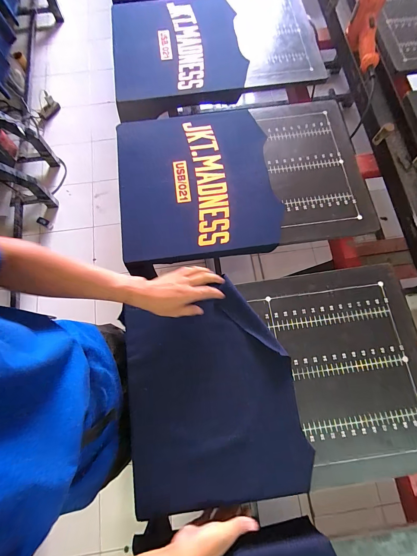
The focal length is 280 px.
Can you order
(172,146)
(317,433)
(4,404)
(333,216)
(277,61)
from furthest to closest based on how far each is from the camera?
(277,61)
(172,146)
(333,216)
(317,433)
(4,404)

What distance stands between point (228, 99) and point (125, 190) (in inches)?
17.02

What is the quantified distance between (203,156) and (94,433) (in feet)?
2.151

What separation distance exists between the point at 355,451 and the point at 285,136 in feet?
2.434

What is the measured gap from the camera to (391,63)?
75.2 centimetres

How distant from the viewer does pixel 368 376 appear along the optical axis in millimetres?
552

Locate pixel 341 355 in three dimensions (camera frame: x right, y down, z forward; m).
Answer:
(0.271, 0.159, 0.561)

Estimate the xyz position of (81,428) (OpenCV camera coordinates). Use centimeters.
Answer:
(-18.7, 22.2, 40.6)

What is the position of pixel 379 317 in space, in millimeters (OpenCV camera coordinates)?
(363, 85, 585)

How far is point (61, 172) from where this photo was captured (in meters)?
1.891

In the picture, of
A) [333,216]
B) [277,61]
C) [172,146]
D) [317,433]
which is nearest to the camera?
[317,433]

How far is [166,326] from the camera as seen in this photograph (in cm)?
58.0

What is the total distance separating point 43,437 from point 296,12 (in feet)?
4.247

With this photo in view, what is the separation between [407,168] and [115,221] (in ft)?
4.846

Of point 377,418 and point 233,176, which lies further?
point 233,176

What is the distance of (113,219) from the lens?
170.8 centimetres

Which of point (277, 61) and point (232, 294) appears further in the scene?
point (277, 61)

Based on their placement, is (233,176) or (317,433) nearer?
(317,433)

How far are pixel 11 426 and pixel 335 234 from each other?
2.214ft

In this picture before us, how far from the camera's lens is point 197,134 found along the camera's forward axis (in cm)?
74.1

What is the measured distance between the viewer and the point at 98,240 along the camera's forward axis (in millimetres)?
1710

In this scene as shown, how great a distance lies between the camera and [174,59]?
854mm

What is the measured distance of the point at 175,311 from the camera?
53.7 cm
